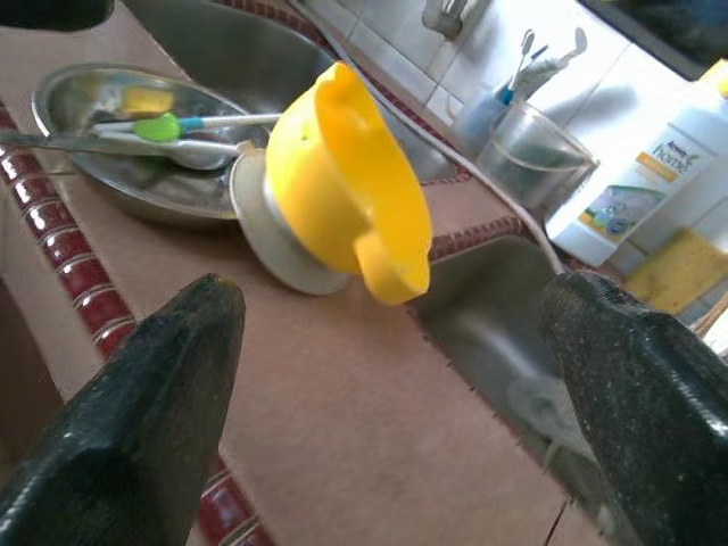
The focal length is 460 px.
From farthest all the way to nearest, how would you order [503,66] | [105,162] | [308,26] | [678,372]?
[308,26] > [503,66] > [105,162] > [678,372]

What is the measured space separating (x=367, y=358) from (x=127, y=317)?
114 millimetres

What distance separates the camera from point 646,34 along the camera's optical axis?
1.577ft

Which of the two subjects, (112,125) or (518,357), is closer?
(112,125)

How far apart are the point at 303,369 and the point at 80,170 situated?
13.7cm

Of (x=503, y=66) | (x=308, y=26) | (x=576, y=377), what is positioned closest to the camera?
(x=576, y=377)

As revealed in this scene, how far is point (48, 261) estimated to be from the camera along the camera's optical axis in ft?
0.642

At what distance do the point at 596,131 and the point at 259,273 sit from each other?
0.478 meters

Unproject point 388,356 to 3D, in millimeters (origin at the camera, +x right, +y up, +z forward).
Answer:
(14, -48, 246)

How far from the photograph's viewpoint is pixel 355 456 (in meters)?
0.192

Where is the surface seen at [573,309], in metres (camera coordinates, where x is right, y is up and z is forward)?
(0.041, -0.008, 0.088)

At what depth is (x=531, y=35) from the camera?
1.590 feet

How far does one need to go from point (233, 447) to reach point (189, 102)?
225 mm

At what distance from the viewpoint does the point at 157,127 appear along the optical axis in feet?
0.880

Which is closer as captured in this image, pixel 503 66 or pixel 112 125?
pixel 112 125

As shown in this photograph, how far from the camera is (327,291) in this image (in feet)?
0.841

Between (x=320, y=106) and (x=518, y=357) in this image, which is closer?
(x=320, y=106)

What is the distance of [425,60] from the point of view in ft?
2.190

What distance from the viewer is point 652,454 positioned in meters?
0.067

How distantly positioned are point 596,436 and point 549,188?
0.470 metres

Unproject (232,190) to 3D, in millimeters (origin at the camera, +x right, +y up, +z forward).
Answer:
(-65, 38, 230)

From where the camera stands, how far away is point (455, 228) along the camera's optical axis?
412 mm

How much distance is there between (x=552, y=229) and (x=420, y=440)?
365 millimetres
